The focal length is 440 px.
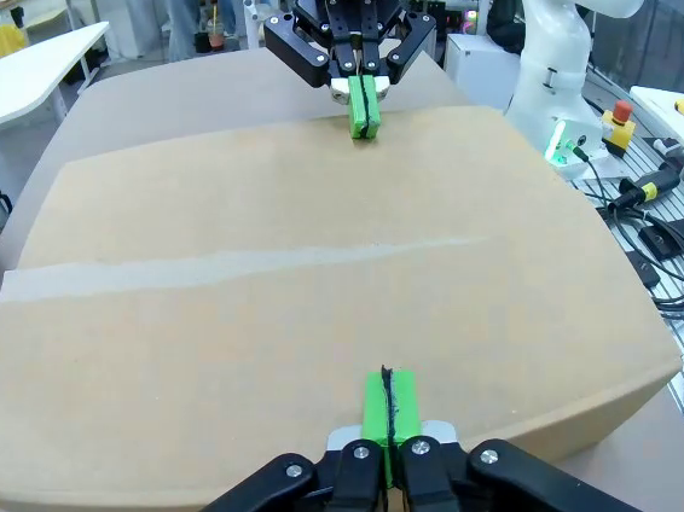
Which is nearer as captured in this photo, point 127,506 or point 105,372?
point 127,506

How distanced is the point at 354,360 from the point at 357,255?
55 mm

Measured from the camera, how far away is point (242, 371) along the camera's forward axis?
0.161 m

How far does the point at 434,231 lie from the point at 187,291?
0.395ft

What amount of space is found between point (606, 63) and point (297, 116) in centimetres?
360.5

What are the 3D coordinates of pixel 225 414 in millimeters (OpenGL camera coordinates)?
(-43, -58, -149)

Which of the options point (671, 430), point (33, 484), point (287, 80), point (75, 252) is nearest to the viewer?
point (33, 484)

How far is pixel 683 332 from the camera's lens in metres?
0.460

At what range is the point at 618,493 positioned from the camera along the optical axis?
0.703ft

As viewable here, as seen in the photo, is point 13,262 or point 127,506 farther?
point 13,262

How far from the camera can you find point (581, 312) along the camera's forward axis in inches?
6.93

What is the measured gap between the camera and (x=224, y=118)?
52.8 centimetres

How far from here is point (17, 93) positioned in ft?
2.359

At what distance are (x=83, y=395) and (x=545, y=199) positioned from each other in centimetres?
25.2

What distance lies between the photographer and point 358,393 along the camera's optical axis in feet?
0.506

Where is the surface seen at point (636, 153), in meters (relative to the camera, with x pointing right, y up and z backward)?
(0.610, 0.218, -0.750)

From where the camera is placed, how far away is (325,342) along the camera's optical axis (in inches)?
6.68

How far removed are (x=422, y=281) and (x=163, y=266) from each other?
0.398 ft

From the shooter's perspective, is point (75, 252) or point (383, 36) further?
point (383, 36)

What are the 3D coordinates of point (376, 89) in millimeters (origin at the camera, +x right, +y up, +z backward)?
(23, 111, -277)

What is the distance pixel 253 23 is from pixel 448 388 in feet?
6.308

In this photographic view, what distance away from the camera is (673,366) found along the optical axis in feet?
0.501

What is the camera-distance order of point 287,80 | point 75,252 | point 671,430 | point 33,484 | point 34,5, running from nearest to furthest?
point 33,484, point 75,252, point 671,430, point 287,80, point 34,5
